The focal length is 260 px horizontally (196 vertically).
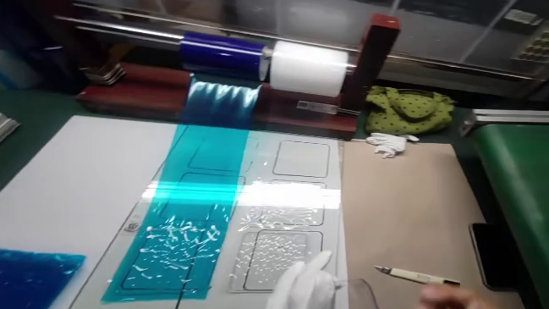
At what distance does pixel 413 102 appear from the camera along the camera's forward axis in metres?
0.630

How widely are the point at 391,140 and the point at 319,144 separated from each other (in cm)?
17.7

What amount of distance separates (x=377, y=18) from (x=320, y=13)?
236mm

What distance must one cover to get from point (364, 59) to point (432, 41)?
0.259 m

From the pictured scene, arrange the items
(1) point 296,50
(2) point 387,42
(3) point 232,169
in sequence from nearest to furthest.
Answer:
(2) point 387,42 → (1) point 296,50 → (3) point 232,169

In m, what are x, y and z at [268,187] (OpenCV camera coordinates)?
(-0.009, 0.087, 0.559)

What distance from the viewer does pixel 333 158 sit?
59.8cm

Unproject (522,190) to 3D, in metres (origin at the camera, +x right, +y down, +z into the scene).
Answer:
(0.387, 0.081, 0.332)

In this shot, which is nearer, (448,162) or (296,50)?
(296,50)

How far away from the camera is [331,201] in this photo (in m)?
0.533

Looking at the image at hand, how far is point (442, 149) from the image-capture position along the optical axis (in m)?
0.601

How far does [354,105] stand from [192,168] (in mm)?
375

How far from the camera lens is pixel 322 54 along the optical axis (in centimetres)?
46.4

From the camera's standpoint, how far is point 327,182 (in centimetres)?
56.2

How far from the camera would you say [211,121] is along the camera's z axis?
0.570m

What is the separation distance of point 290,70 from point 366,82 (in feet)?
0.495

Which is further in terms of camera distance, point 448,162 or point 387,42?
point 448,162

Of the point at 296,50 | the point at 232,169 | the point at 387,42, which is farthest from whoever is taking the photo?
the point at 232,169

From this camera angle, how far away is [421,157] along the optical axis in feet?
1.907

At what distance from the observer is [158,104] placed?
644mm

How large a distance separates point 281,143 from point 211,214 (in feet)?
0.774

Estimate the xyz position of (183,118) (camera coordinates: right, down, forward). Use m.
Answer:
(-0.172, -0.097, 0.594)
